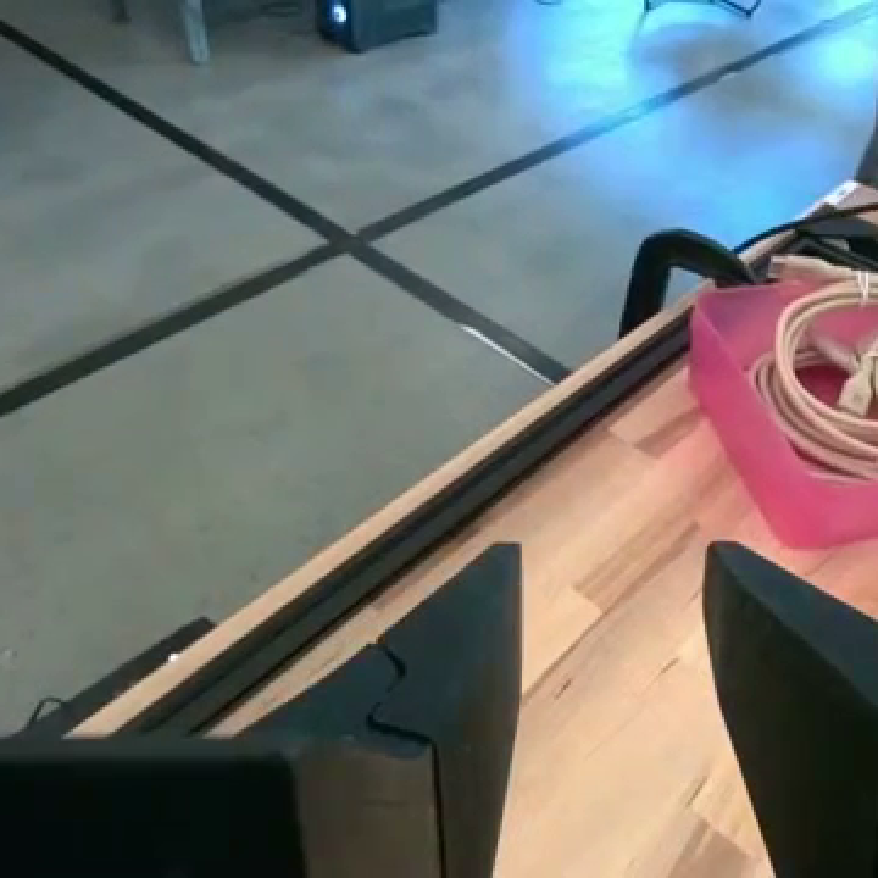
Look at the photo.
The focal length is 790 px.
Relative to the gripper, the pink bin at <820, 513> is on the right.
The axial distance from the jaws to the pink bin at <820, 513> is 12.5 in.
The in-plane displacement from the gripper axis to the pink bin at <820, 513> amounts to 5.7 in to the right and 5.3 in down.
